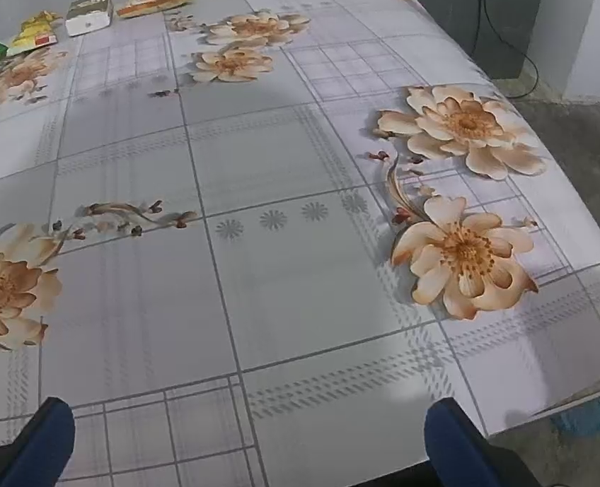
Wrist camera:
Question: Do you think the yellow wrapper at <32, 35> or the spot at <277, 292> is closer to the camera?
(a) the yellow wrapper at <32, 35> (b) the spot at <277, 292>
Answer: b

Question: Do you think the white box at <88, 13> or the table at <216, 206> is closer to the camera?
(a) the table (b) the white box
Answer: a

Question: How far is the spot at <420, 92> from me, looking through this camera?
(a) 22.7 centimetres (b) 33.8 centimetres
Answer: b

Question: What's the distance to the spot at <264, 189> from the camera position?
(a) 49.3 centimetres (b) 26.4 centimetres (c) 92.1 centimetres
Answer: b

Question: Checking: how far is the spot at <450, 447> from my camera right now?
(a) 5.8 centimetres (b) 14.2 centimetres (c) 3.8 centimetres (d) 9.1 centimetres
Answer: d

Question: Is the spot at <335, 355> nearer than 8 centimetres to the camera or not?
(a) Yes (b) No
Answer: b

